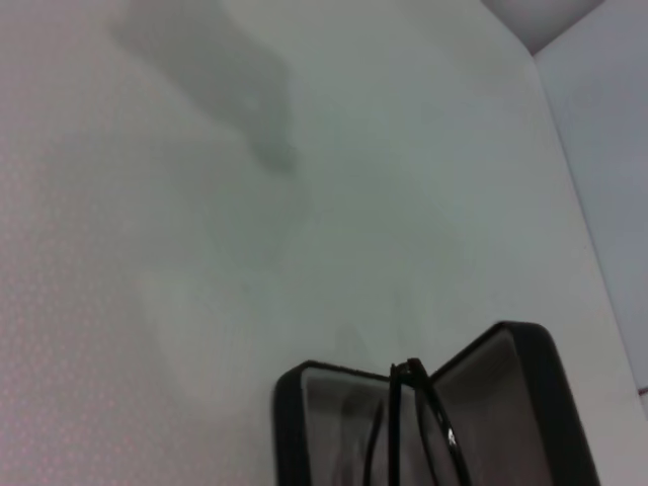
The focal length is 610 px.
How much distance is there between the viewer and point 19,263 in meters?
0.186

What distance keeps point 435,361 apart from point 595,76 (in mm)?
405

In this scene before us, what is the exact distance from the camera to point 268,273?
254 millimetres

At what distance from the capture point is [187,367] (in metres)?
0.210

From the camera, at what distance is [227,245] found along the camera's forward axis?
0.245 meters

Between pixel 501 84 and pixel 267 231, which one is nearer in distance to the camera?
pixel 267 231

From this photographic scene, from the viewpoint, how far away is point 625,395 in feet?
1.474

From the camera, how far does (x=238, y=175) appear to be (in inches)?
10.49

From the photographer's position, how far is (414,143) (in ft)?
1.276

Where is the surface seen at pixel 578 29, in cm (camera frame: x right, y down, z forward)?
(24.6, -21.3, 61.4)

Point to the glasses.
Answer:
(420, 406)

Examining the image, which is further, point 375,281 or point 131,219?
point 375,281

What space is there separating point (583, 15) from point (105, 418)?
0.605m

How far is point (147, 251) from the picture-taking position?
21.9cm

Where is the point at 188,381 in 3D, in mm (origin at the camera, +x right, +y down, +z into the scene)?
(-48, 46, 208)

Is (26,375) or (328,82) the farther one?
(328,82)

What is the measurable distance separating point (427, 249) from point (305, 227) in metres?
0.094

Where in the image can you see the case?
(315, 406)

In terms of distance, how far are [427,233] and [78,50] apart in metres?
0.205
